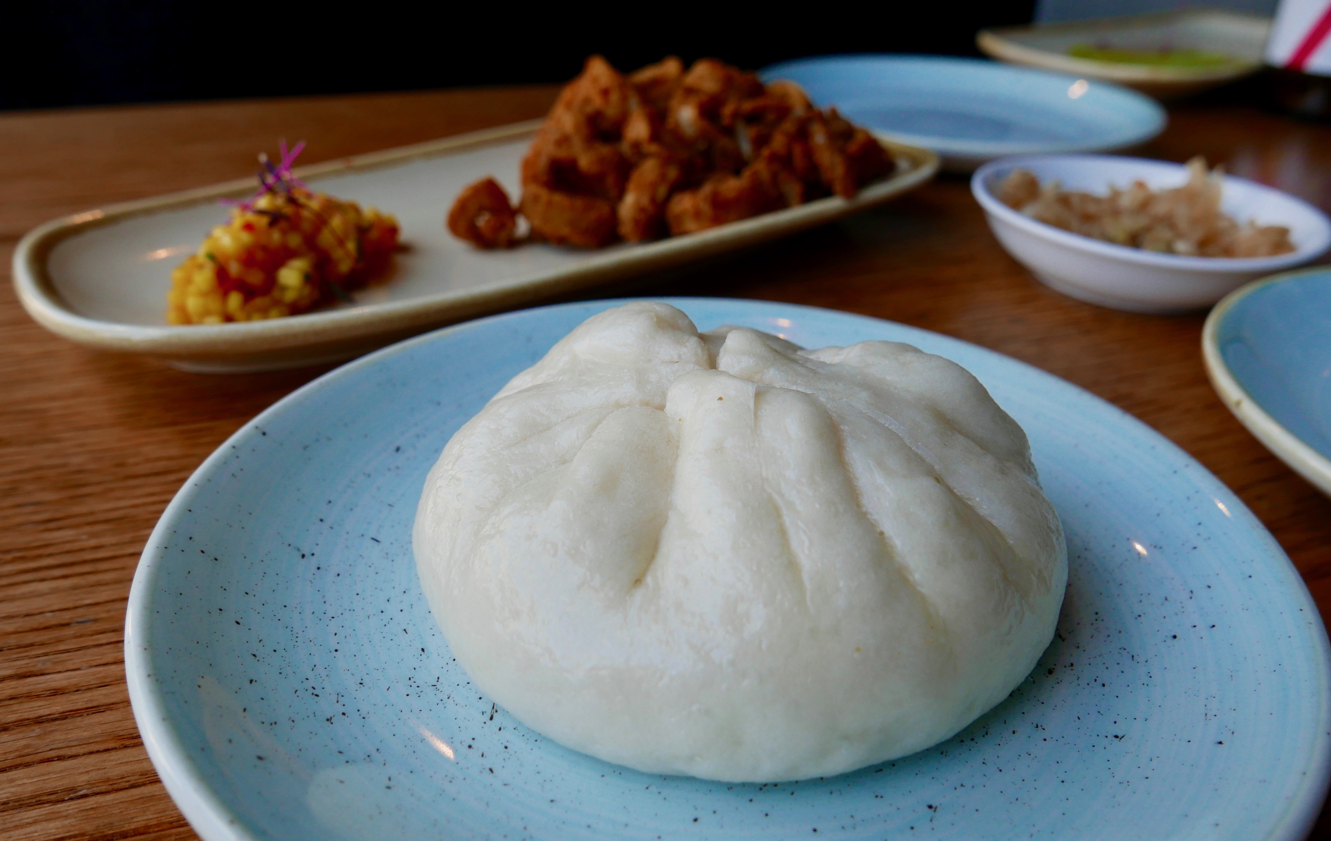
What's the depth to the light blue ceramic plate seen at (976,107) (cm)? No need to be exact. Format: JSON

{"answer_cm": 49}

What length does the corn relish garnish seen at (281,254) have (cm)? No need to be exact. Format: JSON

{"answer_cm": 7}

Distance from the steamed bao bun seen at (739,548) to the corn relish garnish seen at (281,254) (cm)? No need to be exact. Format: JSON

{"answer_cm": 18}

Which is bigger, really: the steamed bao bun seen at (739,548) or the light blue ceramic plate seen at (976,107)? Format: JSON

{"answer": "light blue ceramic plate"}

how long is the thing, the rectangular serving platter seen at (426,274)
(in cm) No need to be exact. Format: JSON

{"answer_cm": 27}

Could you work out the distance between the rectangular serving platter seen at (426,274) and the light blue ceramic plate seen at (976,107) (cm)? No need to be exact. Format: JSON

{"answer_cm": 30}

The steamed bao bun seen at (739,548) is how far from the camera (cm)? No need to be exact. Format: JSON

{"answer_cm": 16}

